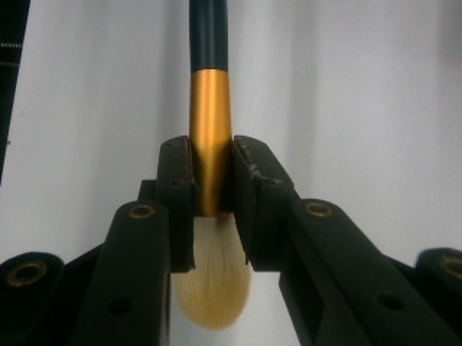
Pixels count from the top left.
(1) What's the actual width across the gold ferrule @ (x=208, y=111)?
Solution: Approximately 1 centimeter
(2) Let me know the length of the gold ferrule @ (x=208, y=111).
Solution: Approximately 4 centimeters
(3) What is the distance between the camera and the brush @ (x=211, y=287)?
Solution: Approximately 8 centimeters
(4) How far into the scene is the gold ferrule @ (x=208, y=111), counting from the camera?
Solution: Approximately 9 centimeters
